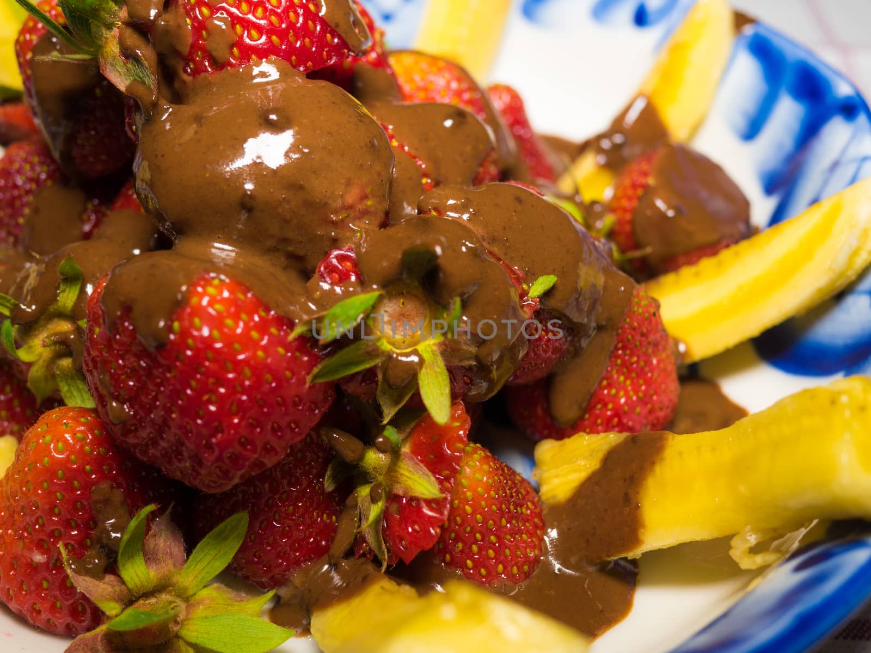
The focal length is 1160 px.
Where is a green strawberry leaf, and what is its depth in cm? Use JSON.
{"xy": [135, 555], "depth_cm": 15.8}
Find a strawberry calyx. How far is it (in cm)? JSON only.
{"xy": [394, 346], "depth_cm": 15.7}
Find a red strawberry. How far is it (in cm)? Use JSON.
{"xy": [207, 386], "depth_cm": 15.0}
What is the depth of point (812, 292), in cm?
20.7
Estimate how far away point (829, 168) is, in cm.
23.0
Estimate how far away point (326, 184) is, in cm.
16.2
